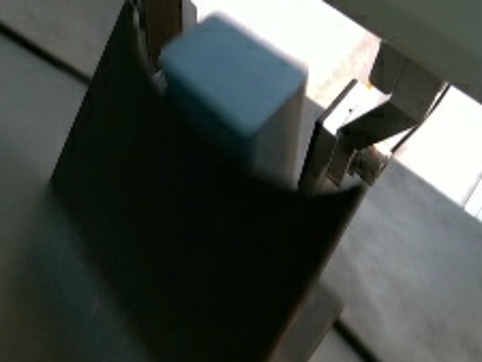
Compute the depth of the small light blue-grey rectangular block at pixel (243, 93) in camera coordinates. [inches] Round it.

Roughly 5 in from the viewpoint.

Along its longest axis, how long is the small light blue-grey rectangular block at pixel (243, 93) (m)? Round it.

Maybe 0.06 m.

